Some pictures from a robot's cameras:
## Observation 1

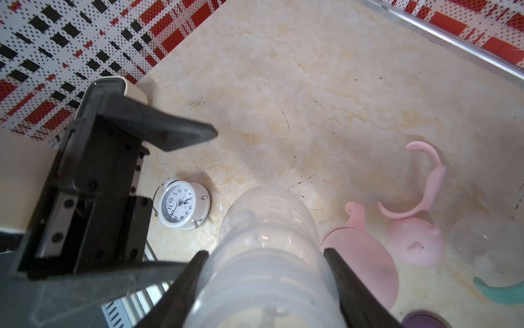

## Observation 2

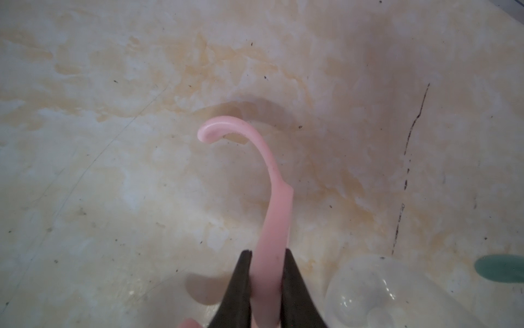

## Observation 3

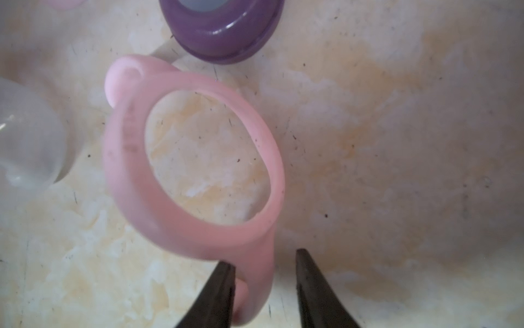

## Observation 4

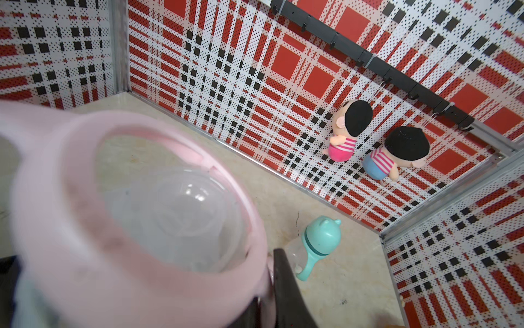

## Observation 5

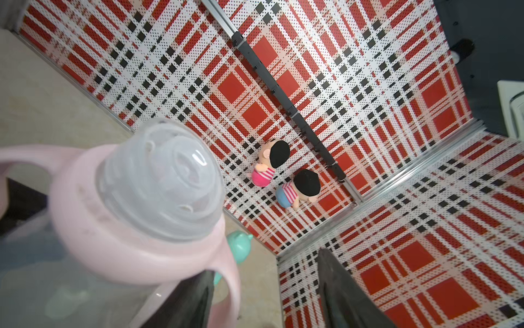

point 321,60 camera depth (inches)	23.0
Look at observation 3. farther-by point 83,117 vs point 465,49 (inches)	1.8
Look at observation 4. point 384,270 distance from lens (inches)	25.3
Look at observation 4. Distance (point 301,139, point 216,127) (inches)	13.4
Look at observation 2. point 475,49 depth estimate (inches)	7.1
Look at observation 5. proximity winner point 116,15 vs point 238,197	point 116,15
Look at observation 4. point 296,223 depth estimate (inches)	25.2
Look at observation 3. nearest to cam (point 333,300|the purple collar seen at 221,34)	point 333,300
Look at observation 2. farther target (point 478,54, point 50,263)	point 478,54
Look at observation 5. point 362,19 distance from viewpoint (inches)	21.4
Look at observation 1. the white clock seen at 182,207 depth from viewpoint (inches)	13.5
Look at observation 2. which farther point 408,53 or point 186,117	point 408,53
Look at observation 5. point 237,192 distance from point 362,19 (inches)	27.8
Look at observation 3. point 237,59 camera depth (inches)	4.0
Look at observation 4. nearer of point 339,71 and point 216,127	point 339,71
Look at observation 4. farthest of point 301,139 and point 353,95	point 301,139
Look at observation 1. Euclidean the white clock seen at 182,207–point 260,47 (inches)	15.7
